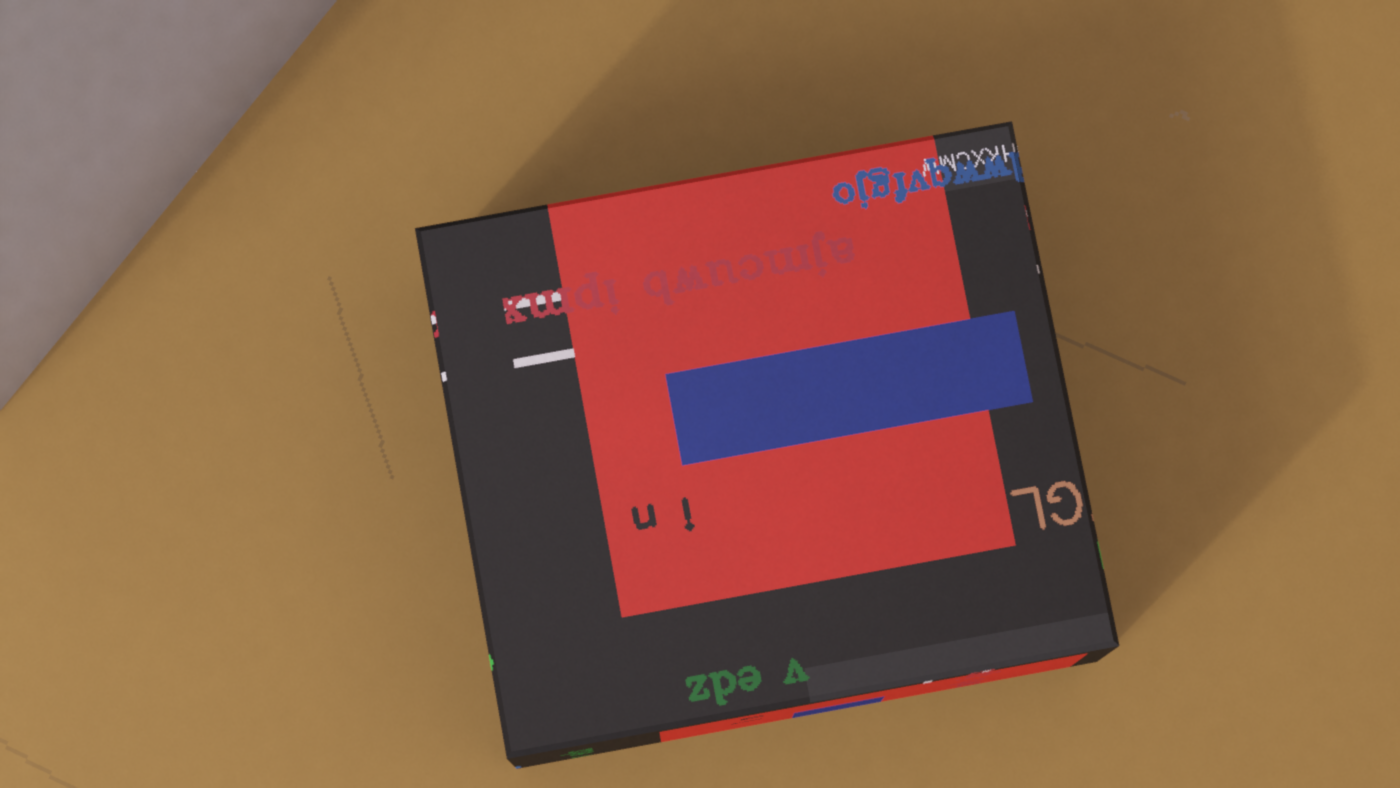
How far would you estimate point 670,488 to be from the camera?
0.45 metres

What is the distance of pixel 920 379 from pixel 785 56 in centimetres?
6.3

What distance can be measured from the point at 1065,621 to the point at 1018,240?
0.05m

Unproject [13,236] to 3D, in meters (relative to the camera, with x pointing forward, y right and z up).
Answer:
(0.435, -0.090, 0.021)

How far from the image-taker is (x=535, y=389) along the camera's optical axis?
0.46m

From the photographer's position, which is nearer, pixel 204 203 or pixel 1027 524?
pixel 1027 524

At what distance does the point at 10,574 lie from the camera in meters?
0.48

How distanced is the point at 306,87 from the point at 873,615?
0.389ft

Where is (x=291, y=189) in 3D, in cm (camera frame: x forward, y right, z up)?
(48.8, -6.0, 3.0)

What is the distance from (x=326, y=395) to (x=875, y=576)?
88mm

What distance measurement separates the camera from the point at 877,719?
1.560ft

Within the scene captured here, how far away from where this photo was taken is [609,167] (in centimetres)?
48.9

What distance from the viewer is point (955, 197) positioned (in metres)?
0.46

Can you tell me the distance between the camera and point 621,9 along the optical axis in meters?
0.49

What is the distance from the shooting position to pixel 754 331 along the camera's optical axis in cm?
45.7

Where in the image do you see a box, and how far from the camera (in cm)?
[764,445], 45.4 cm

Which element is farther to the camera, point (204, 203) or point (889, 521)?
point (204, 203)
